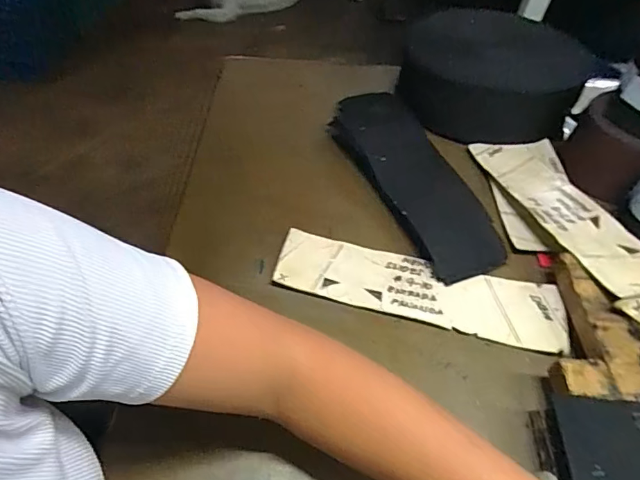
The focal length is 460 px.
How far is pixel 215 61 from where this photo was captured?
75.1 cm

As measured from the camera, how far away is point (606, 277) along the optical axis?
0.460m

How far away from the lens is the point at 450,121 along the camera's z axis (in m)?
0.643

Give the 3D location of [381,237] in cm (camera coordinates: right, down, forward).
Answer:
(6.7, -0.3, 52.4)

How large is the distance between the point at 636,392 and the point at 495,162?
0.311 metres

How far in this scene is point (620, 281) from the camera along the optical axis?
45.5 centimetres

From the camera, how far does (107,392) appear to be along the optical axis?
228 millimetres

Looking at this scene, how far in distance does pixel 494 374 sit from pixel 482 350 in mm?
23

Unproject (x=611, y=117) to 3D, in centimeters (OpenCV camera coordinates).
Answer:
(33.9, -14.3, 57.5)

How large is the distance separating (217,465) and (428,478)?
16.5cm

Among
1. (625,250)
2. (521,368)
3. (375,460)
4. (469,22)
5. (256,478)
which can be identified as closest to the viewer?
(375,460)

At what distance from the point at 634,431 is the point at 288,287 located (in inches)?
11.73

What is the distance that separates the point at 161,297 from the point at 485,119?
0.538 m

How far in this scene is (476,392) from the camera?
424 mm

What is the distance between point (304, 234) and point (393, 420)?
0.260m

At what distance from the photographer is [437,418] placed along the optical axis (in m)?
0.302

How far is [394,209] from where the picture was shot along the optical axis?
0.535m

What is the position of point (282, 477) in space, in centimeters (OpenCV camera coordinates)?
(-3.0, 18.4, 35.9)

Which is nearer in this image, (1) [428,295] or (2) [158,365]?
(2) [158,365]

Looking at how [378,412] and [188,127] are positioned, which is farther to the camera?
[188,127]

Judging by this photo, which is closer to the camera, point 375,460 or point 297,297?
point 375,460

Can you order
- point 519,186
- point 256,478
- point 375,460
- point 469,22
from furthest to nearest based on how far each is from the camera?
point 469,22
point 519,186
point 256,478
point 375,460

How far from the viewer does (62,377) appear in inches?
8.02
